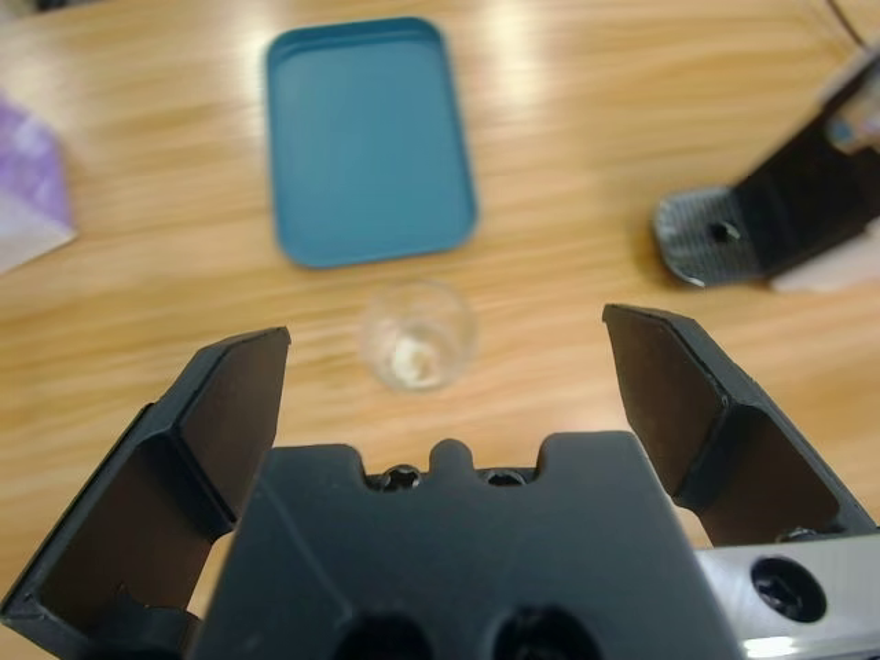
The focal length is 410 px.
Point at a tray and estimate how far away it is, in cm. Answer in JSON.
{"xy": [371, 171], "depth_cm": 35.7}
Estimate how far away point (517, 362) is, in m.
0.328
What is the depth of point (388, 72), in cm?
37.7
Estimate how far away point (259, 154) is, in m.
0.358
